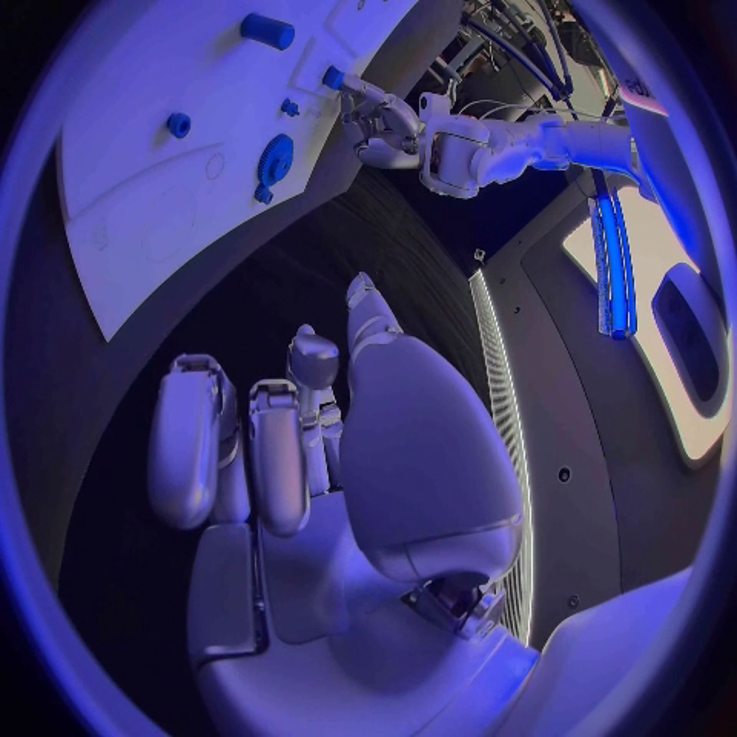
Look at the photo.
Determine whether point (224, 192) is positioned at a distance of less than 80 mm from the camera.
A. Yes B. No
B
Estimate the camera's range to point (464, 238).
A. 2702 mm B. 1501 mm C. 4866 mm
A
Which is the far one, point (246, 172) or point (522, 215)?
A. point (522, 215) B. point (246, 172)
A
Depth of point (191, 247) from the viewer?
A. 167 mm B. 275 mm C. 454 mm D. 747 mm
A
